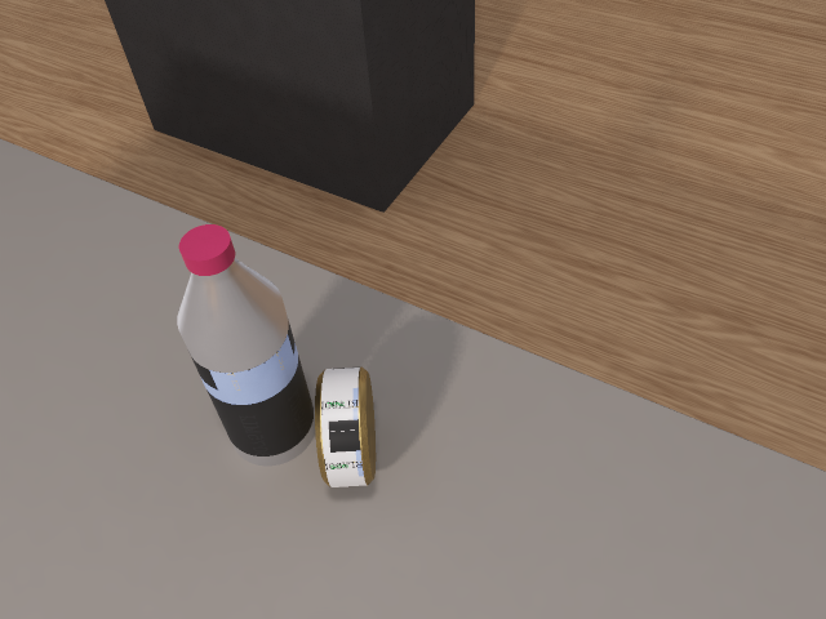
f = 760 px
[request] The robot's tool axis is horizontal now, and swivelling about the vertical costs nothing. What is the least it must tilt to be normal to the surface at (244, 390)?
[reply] 0°
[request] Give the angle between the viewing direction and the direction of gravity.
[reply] 40°
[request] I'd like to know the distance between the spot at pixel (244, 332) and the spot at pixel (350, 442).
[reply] 11 centimetres
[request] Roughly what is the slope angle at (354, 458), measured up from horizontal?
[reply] 63°
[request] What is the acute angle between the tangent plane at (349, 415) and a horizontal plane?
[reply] 22°
